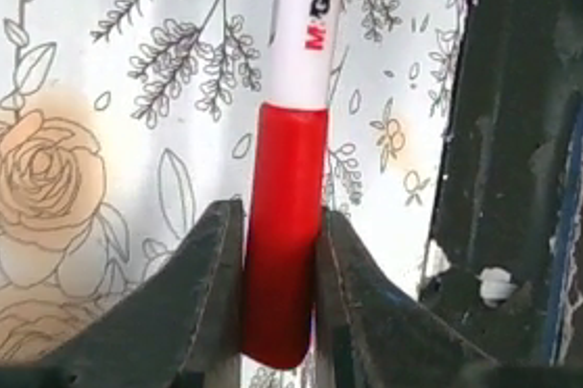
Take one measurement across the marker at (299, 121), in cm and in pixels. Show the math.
Actual span ~ 1.0 cm
Edges: (259, 117), (327, 124)
Span in the image = sqrt((327 - 259)**2 + (124 - 117)**2) = 68 px
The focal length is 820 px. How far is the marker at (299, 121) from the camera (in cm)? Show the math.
Distance from the camera = focal length * actual span / span in the image = 820 * 1.0 / 68 = 12.1 cm
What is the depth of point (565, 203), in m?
0.28
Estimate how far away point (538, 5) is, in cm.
26.6
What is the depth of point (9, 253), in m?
0.16
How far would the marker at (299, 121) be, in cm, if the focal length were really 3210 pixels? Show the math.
Distance from the camera = focal length * actual span / span in the image = 3210 * 1.0 / 68 = 47.2 cm
